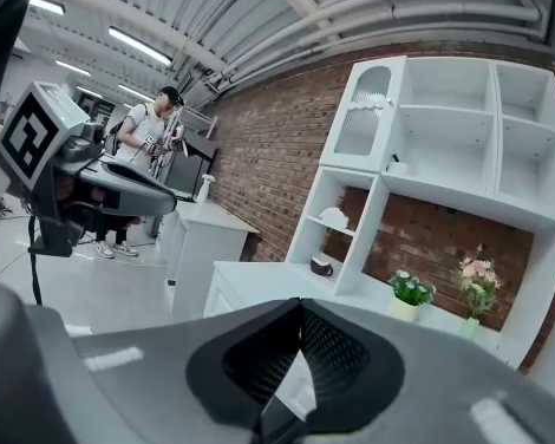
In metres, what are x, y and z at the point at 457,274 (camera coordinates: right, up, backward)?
(0.787, -0.252, -0.547)

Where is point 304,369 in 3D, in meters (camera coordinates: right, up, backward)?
(0.045, -0.301, -0.307)

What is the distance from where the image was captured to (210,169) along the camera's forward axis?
8.280 ft

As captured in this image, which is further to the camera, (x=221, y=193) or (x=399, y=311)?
(x=221, y=193)

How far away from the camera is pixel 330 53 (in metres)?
1.248

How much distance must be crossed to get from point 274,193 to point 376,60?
1.142 m

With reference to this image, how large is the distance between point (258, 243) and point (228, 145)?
1.493 metres

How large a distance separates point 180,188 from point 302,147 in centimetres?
176.1

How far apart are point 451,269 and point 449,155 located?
0.533m

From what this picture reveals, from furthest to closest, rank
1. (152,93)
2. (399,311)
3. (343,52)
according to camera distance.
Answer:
(152,93) > (343,52) > (399,311)

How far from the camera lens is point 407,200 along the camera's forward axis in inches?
29.61

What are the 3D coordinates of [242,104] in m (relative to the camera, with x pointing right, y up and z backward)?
(-0.540, 1.665, -2.272)

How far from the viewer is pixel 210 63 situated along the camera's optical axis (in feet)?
7.164

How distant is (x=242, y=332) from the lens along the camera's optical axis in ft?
0.221

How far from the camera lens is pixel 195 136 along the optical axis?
2162 mm

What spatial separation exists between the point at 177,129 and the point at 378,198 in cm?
255.5

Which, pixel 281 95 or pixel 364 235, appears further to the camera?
pixel 281 95

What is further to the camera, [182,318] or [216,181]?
[216,181]

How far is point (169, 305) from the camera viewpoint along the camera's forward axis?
1239 mm

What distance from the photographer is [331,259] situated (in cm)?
93.4

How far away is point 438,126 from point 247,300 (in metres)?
0.984

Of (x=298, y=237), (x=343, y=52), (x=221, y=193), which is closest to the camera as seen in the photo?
(x=298, y=237)

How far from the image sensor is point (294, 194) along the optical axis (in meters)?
1.302
